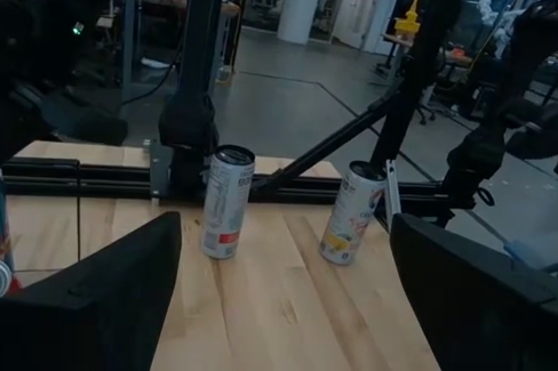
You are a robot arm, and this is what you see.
[request] How far is the can at 232,160 beyond where the jaws currently end, along the gripper axis?
[reply] Approximately 13.6 in.
[request] Exercise: find the lateral displacement from the fingertips to the can at 232,160.
[reply] About 1.9 in to the left, I think.
